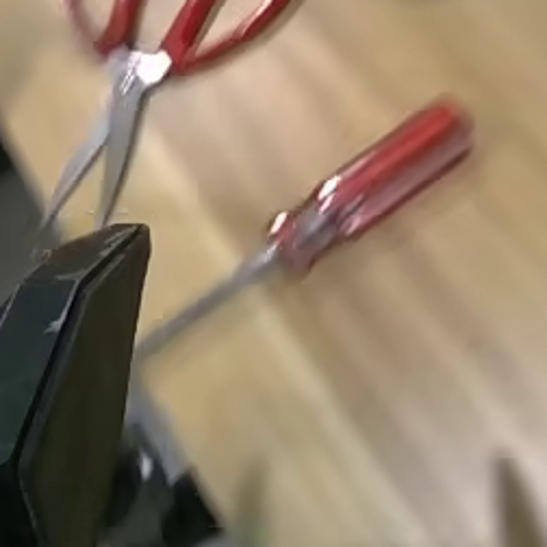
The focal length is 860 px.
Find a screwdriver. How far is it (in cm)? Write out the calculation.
Location: (430, 144)
Opposite edges: (284, 212), (318, 257)
Span in pixels = sqrt((318 - 284)**2 + (257 - 212)**2) = 56 px
Real span ~ 2.1 cm
Depth = focal length * real span / span in pixels = 860 * 2.1 / 56 = 32.2 cm
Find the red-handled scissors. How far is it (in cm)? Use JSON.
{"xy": [135, 68], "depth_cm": 36.4}
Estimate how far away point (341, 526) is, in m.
0.286
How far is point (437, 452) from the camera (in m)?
0.291
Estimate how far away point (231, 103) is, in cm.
35.3
